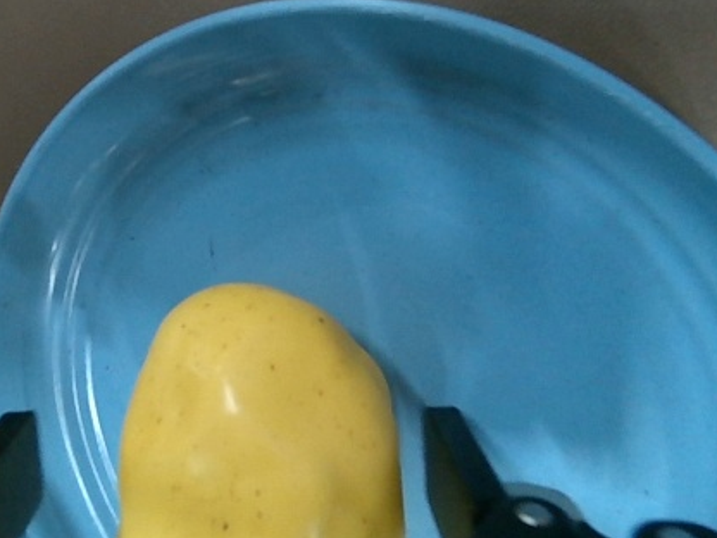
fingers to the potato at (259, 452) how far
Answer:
0.047 metres
